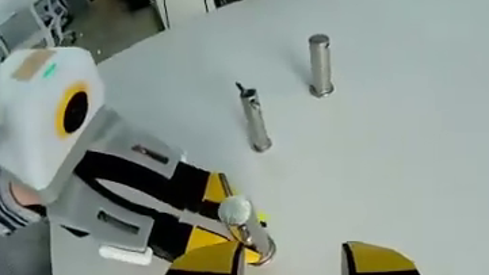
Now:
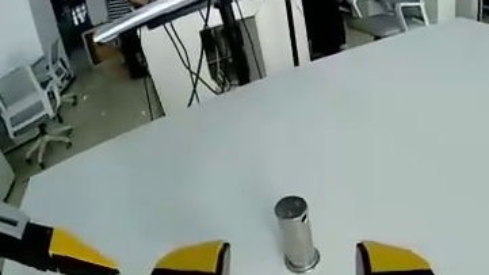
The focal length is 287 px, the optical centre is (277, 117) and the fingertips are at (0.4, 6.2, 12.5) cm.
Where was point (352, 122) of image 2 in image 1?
[350, 17]
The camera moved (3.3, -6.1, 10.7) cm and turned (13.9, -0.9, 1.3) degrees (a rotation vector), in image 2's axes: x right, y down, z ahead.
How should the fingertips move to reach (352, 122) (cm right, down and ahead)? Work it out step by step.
Same point in image 1: (350, 17)
Lens distortion: too large to triangulate
Estimated depth ≈ 34.6 cm
Right of the camera ≈ 9.3 cm
Down from the camera ≈ 0.6 cm
Offset = (right, down, depth) − fingertips = (9.3, 0.6, 34.6) − (0.4, 6.2, 12.5) = (8.9, -5.6, 22.1) cm
Between the fingers? no
